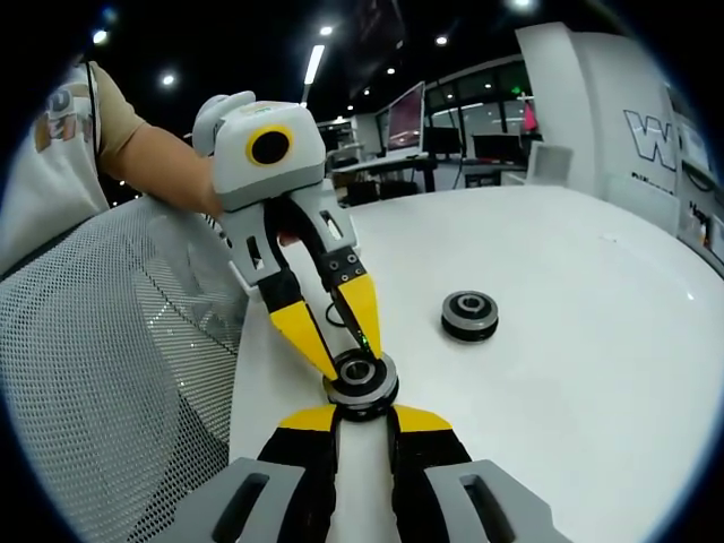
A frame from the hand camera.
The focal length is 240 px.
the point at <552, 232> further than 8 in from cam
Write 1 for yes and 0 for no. 1
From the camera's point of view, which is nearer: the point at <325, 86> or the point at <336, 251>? The point at <336, 251>.
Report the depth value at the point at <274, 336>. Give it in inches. ~7.6 in.
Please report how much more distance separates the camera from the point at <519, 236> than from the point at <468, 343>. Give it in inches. ~5.6 in.
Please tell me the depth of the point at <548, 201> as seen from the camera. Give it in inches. ~19.1 in.
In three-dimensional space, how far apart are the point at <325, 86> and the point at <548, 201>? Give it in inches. ~173.3 in.
